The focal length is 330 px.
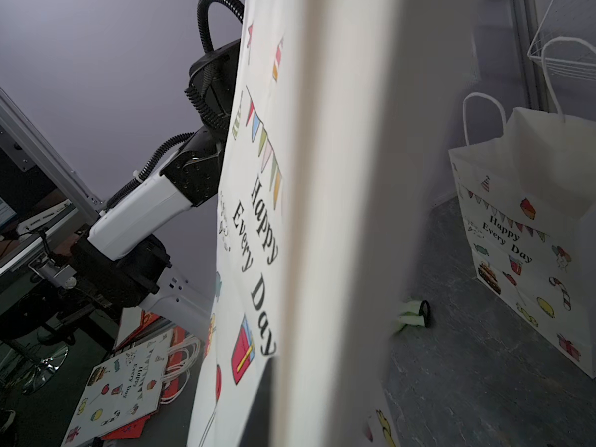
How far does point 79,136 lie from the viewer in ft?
2.224

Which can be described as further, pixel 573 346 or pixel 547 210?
pixel 573 346

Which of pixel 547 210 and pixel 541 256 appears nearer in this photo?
pixel 547 210

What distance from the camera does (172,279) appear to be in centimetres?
53.8

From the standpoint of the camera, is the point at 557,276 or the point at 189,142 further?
the point at 557,276

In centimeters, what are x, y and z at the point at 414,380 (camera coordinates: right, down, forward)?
(19.0, 23.6, 58.7)

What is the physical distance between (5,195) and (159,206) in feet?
2.154

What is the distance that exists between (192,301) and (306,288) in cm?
51.6

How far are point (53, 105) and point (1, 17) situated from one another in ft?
0.518

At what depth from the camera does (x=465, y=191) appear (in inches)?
20.67

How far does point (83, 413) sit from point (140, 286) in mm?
606

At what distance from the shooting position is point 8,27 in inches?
22.06

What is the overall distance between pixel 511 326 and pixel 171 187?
561 millimetres

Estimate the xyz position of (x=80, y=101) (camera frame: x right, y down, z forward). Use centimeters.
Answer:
(-44.6, -23.4, 64.4)

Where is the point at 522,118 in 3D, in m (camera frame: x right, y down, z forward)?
(0.332, -0.148, 0.500)

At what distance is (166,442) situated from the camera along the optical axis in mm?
88

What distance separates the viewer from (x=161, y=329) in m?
1.009

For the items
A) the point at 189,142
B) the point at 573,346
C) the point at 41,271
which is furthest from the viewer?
the point at 41,271

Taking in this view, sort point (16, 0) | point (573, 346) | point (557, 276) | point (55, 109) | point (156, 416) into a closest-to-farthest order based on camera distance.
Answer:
point (156, 416), point (557, 276), point (573, 346), point (16, 0), point (55, 109)

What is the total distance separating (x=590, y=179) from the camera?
18.31 inches

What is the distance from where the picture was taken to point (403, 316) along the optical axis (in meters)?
0.653

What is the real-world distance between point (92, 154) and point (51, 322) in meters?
1.091

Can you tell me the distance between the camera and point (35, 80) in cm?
61.1
